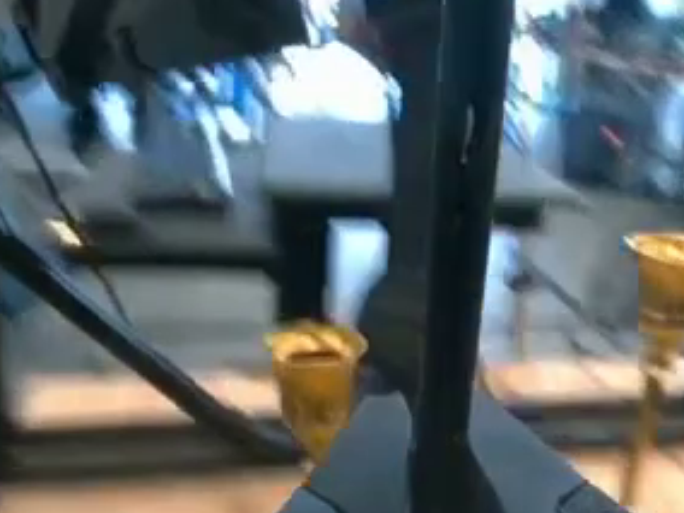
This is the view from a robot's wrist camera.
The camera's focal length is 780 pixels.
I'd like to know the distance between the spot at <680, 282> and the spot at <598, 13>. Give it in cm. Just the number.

497.9

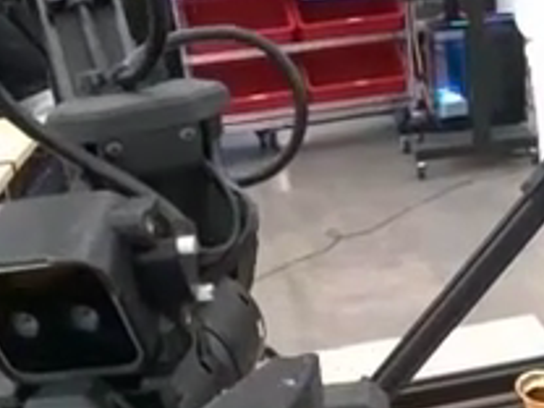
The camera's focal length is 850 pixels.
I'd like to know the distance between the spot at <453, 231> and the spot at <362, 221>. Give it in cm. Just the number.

40.6

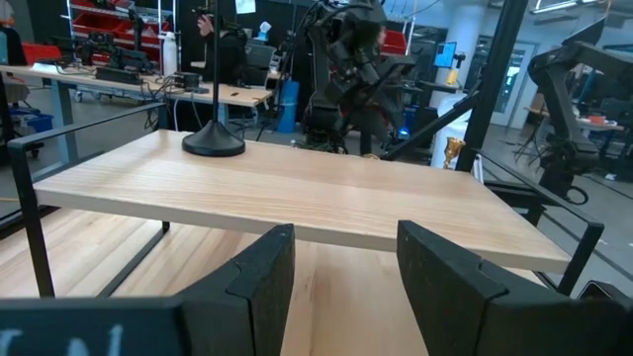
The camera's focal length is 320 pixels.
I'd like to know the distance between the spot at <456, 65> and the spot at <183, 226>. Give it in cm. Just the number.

373.5

